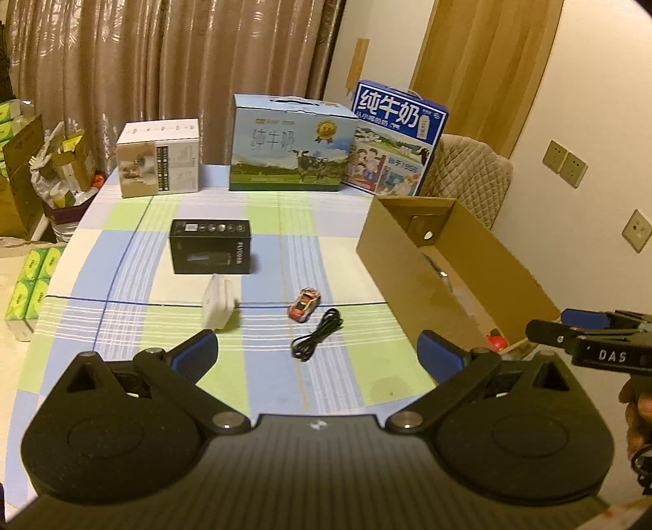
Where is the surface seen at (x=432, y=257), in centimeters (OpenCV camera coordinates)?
(24.8, -1.0, 64.2)

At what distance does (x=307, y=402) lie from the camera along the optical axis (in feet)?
1.172

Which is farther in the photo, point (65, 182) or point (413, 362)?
point (65, 182)

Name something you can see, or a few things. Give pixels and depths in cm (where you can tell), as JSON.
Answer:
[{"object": "coiled black cable", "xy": [317, 334]}, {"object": "white carton", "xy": [160, 163], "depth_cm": 55.5}, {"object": "white charger block", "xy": [219, 302], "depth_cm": 37.7}, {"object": "small toy car", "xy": [305, 305], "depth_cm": 45.5}, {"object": "black box", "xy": [211, 252], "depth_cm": 45.1}, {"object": "open cardboard box", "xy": [412, 261], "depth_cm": 43.4}]

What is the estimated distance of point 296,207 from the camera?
2.233ft

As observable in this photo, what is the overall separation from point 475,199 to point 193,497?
109.1 centimetres

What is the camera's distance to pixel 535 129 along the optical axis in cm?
79.4

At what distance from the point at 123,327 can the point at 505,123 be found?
1.165 meters

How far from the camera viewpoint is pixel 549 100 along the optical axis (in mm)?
703

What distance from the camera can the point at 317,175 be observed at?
716 millimetres

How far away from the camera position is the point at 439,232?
64.8 centimetres

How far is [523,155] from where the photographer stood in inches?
34.27

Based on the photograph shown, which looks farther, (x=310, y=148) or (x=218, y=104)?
(x=218, y=104)

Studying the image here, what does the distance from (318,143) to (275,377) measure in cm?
50.0

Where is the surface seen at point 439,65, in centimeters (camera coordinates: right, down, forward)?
(32.5, -53.0, 65.6)

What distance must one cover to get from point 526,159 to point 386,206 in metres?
0.742

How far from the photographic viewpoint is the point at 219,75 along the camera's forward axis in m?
1.226

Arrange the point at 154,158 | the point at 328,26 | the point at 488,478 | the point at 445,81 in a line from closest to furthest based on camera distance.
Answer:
the point at 488,478 < the point at 154,158 < the point at 445,81 < the point at 328,26
